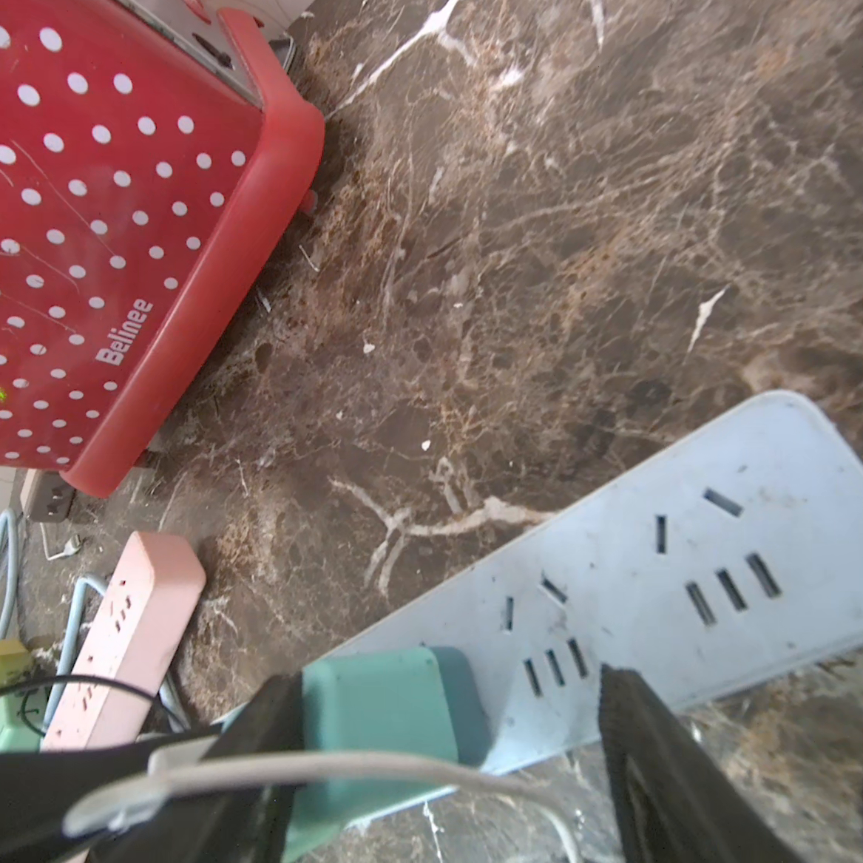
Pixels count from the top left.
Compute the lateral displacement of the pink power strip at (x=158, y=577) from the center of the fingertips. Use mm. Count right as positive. -144
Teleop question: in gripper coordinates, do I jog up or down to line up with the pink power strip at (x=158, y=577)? down
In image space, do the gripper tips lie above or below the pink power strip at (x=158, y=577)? below
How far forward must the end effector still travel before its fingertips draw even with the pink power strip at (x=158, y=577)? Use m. 0.118
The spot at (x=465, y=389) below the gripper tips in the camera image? no
